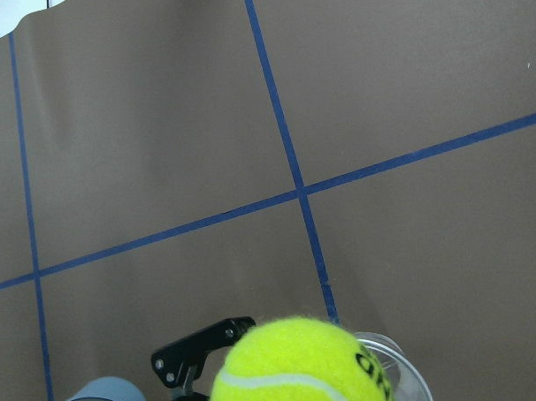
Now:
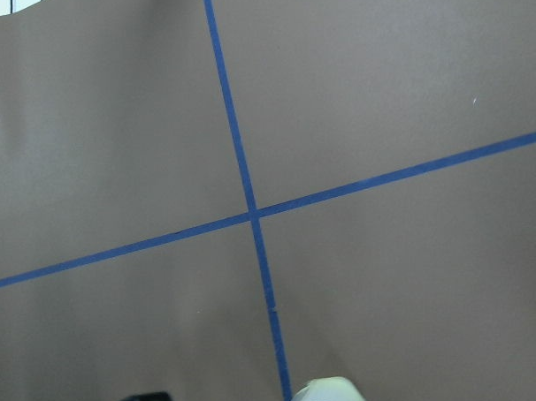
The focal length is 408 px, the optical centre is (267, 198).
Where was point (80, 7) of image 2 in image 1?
out of view
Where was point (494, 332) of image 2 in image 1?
out of view
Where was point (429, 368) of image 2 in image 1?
out of view
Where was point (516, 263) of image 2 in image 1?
out of view
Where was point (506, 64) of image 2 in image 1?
out of view
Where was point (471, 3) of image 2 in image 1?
out of view
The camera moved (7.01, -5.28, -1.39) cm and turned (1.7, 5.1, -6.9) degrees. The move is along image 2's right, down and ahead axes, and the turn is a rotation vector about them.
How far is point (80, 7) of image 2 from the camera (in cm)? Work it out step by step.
Match in image 1: out of view, so can't triangulate
Depth by eye ≈ 57.8 cm
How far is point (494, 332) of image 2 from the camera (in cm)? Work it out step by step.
Match in image 1: out of view, so can't triangulate
Depth by eye ≈ 38.5 cm
